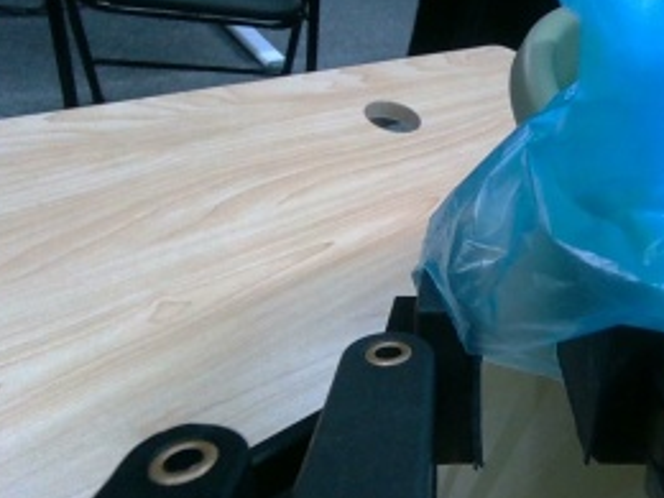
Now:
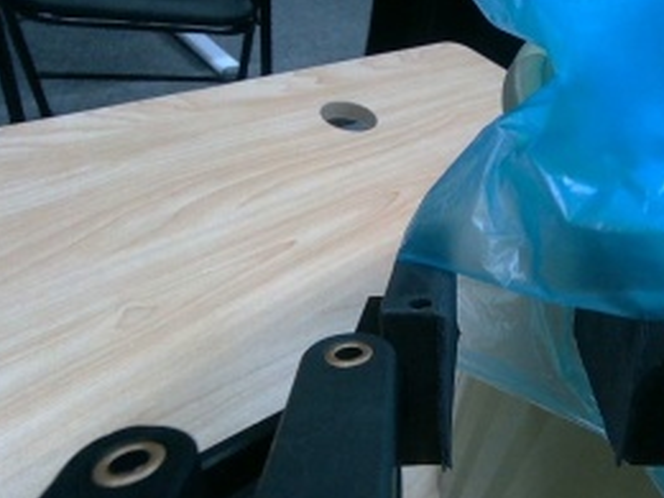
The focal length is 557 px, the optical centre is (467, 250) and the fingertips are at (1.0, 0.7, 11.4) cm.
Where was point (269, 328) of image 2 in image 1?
[301, 328]
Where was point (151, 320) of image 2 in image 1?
[185, 315]
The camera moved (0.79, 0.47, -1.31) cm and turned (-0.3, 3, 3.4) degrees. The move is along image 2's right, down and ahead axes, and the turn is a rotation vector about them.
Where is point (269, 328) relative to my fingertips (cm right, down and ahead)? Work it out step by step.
Match in image 1: (301, 328)
Lens distortion: small
Without the rotation = (301, 328) rotated by (0.3, -3, -3.4) degrees = (274, 337)
Parallax in y = 337 - 328 = 9 px, too small to triangulate
Depth by eye ≈ 30.7 cm
Right of the camera = (x - centre x) × depth / focal length = (269 - 467) × 30.7 / 557 = -10.9 cm
Down from the camera = (y - centre y) × depth / focal length = (328 - 250) × 30.7 / 557 = 4.3 cm
Offset = (right, down, depth) - fingertips = (-10.9, 4.3, 30.7) - (1.0, 0.7, 11.4) = (-11.9, 3.6, 19.3) cm
Would closing now pinch that exact spot? no
